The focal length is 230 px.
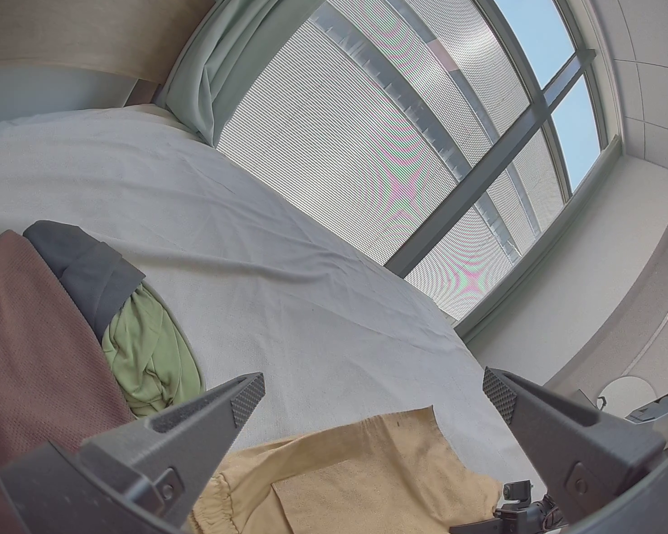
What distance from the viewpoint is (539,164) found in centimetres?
131.7

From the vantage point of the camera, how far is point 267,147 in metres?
1.02

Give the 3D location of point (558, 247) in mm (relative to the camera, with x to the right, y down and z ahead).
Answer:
(1974, -161, 1509)

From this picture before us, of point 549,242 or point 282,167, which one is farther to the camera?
point 549,242

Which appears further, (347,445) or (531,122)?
(531,122)

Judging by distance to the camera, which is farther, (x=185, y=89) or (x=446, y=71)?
(x=446, y=71)

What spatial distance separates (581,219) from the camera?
1.38 metres

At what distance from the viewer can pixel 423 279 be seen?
161.0cm

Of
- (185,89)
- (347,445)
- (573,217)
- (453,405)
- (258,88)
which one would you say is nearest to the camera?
(347,445)

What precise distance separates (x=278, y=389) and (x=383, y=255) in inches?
52.74

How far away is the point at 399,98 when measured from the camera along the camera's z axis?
3.315 ft

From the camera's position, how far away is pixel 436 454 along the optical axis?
0.33 meters

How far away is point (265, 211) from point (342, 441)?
0.69 meters

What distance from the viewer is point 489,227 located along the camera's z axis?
1497mm

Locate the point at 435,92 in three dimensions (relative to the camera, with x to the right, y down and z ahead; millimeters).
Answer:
(528, -967, 1013)

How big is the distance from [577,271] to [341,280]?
207.1cm

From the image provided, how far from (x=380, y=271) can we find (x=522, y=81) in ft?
5.45

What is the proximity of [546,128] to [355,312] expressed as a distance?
199.5 cm

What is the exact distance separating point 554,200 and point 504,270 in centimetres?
82.8

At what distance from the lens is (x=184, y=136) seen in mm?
721

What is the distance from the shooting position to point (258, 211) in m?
0.72

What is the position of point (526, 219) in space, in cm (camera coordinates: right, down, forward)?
(160.0, -39.3, 153.9)

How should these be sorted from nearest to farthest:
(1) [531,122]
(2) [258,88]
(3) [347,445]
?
(3) [347,445], (2) [258,88], (1) [531,122]
